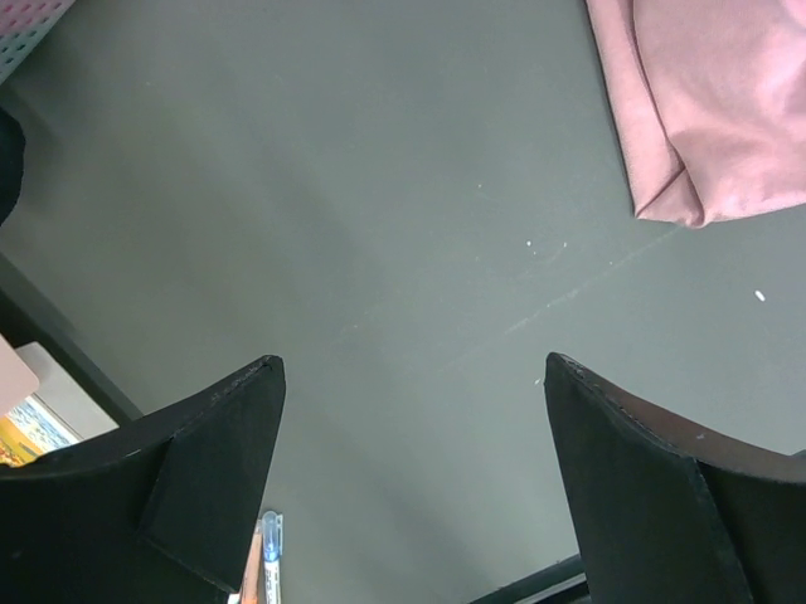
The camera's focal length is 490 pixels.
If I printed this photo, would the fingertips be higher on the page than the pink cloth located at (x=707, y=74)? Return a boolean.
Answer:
false
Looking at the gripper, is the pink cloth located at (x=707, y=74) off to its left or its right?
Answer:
right
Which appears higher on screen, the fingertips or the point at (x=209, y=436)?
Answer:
the fingertips
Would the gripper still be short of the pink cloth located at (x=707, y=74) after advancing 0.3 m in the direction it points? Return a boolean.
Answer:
false
